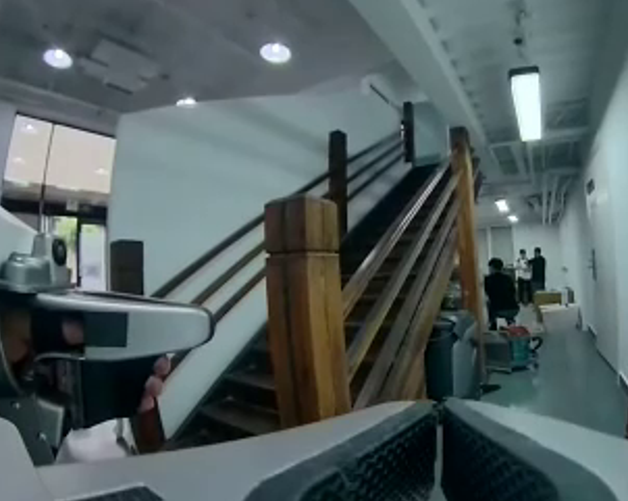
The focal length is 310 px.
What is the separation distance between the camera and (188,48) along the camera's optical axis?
2272mm

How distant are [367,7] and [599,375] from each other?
3329 mm

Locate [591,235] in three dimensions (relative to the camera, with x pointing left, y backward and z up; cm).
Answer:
(-292.1, -247.8, 16.3)

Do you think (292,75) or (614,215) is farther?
(292,75)

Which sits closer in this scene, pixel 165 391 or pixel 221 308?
pixel 165 391

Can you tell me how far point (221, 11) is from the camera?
2355 mm

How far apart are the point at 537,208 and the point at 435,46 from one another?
353.6 centimetres

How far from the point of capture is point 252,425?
174.6 centimetres

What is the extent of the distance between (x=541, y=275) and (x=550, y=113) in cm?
259.3

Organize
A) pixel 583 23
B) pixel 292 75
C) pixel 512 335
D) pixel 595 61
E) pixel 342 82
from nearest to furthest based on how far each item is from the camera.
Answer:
1. pixel 583 23
2. pixel 595 61
3. pixel 512 335
4. pixel 292 75
5. pixel 342 82

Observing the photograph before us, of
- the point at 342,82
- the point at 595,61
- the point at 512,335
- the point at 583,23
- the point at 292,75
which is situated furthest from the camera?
the point at 342,82

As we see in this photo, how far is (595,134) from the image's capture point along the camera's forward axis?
1.918 m

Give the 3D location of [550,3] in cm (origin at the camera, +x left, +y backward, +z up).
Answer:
(-124.2, -120.8, 153.6)

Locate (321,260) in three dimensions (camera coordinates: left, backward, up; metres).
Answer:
(-0.020, -0.925, -0.030)

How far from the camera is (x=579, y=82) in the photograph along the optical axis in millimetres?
1841

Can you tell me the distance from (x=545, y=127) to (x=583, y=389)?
2620 mm

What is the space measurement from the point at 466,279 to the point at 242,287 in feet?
6.115

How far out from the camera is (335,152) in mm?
3594

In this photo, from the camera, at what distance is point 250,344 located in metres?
2.475

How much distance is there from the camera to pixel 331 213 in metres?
0.973

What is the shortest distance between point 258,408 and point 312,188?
2133 millimetres

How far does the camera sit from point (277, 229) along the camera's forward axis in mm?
946
